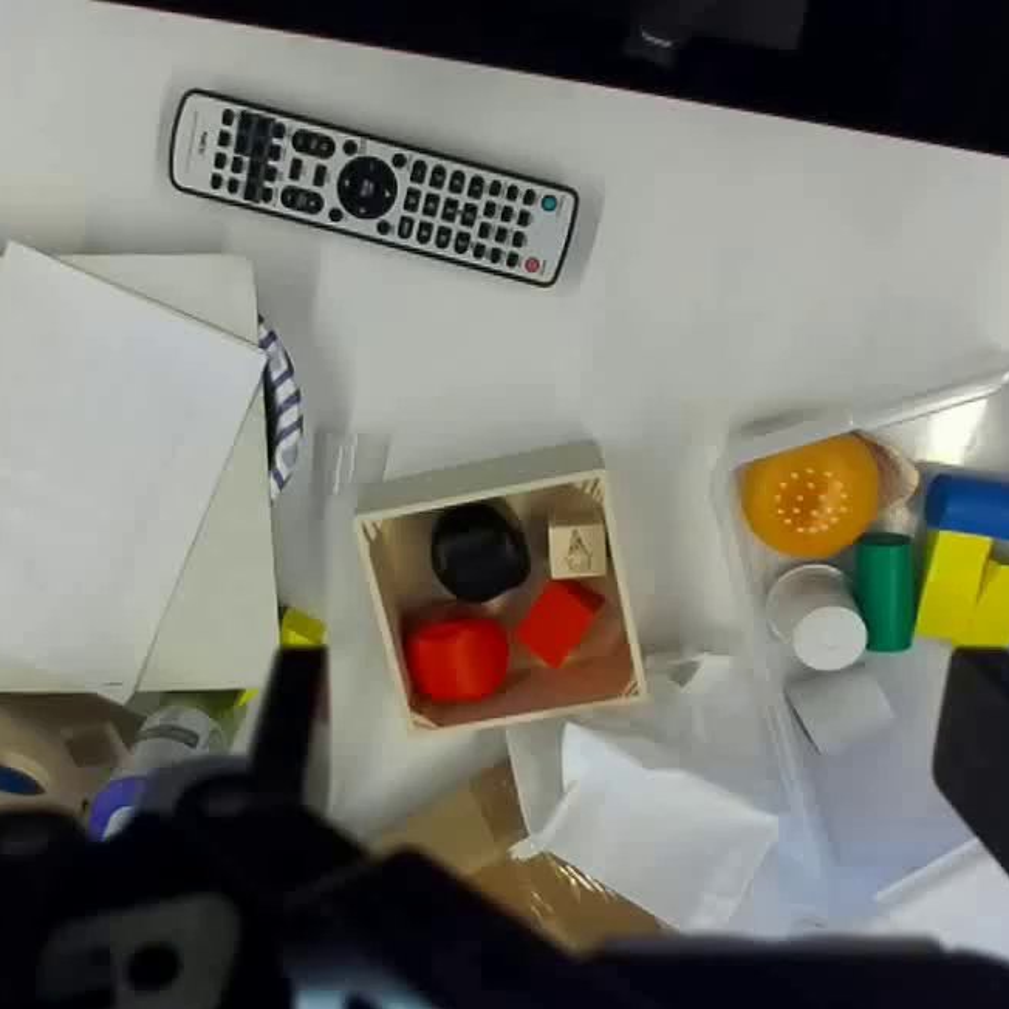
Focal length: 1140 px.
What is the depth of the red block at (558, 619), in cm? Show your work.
True size ≈ 4.6 cm
Endpoints: (535, 655), (581, 587)
Size in pixels = √((581 - 535)² + (655 - 587)²) = 82 px
Depth = focal length × true size / size in pixels = 1140 × 4.6 / 82 = 64.0 cm
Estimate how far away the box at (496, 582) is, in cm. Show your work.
True size ≈ 14.2 cm
Endpoints: (473, 464), (524, 719)
Size in pixels = √((524 - 473)² + (719 - 464)²) = 260 px
Depth = focal length × true size / size in pixels = 1140 × 14.2 / 260 = 62.3 cm
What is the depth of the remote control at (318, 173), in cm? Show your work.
True size ≈ 20.5 cm
Endpoints: (174, 135), (570, 241)
Size in pixels = √((570 - 174)² + (241 - 135)²) = 410 px
Depth = focal length × true size / size in pixels = 1140 × 20.5 / 410 = 57.0 cm
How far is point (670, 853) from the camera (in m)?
0.577
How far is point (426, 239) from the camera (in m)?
0.581
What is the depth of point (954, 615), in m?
0.624
